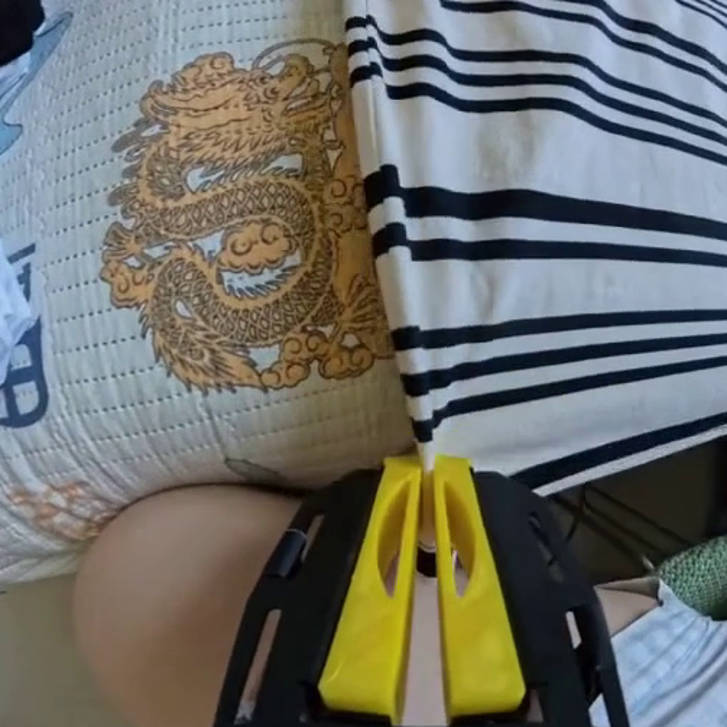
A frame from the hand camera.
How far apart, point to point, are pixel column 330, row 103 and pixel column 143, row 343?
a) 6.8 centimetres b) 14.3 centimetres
b
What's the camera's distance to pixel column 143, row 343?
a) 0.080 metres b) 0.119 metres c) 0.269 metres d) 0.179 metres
d
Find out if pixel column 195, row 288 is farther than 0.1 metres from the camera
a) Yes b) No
a
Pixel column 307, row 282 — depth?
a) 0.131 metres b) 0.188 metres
b
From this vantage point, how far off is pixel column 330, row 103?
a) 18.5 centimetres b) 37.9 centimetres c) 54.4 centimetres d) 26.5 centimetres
a
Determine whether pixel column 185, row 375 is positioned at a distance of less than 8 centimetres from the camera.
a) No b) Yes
a
